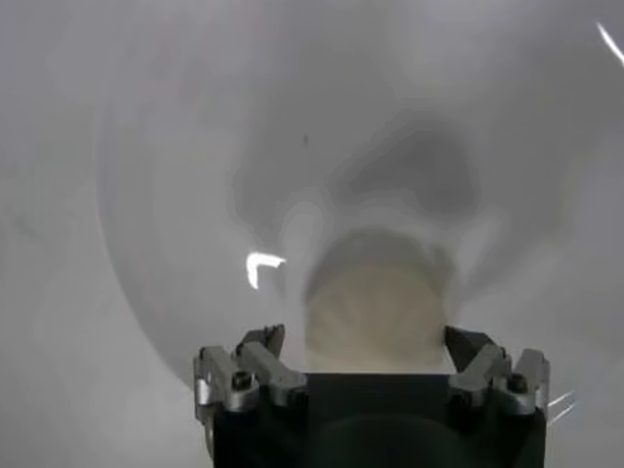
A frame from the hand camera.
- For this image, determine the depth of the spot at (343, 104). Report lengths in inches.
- 9.2 in
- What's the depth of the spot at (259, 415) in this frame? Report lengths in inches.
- 5.7 in
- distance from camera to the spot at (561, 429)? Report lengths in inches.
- 9.6 in
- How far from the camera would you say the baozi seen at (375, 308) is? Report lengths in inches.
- 9.9 in
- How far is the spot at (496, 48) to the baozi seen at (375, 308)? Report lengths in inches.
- 6.3 in
